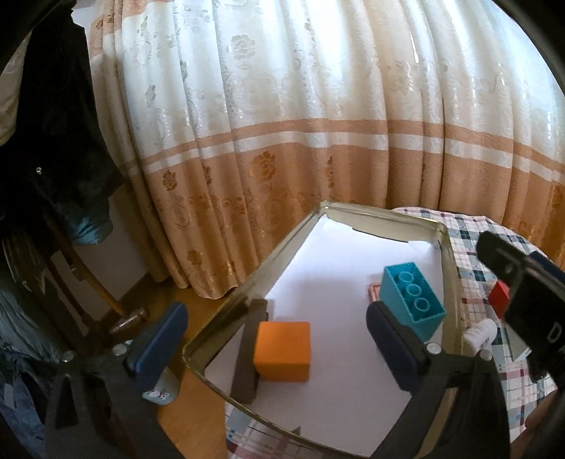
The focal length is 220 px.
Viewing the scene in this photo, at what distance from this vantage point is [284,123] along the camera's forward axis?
51.7 cm

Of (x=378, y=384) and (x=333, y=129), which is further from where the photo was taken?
(x=333, y=129)

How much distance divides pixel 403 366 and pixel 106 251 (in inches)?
52.09

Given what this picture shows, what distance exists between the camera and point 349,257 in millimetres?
267

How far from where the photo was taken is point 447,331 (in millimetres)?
138

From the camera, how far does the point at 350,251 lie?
276 millimetres

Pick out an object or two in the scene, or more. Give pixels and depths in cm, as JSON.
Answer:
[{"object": "brick", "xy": [411, 298], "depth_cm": 13.8}, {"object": "orange cube", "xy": [283, 351], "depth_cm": 13.7}, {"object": "tray", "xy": [247, 282], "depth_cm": 19.4}, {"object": "comb", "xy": [247, 353], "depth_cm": 14.9}]

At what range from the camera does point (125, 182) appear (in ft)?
2.63

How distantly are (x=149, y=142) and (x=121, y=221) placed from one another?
58.3 cm

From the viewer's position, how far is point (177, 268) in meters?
1.00

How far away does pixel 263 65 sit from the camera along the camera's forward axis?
41.4 centimetres

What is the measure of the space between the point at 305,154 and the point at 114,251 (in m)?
1.14

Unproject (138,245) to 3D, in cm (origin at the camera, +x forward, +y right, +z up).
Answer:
(100.6, -75.3, -2.1)

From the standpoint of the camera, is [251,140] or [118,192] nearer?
[251,140]

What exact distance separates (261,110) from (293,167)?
0.18 meters

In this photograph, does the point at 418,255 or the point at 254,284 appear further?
the point at 418,255

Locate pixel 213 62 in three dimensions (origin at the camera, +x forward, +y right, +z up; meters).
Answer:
(0.409, -0.166, 0.476)

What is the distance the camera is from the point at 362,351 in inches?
6.38
